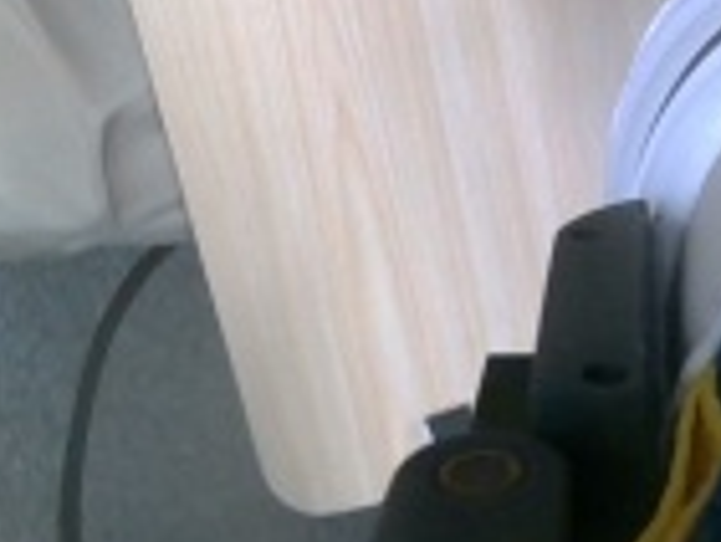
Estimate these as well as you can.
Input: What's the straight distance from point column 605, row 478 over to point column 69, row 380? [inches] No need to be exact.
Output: Straight line: 48 in.
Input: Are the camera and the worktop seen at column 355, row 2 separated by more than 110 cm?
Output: no
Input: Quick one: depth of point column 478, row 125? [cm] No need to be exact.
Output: It's 46 cm away.
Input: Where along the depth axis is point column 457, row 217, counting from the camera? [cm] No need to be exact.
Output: Roughly 47 cm.
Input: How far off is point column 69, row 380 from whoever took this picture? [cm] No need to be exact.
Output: The camera is 125 cm from point column 69, row 380.
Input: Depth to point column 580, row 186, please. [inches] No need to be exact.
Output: It's roughly 18 in from the lens.
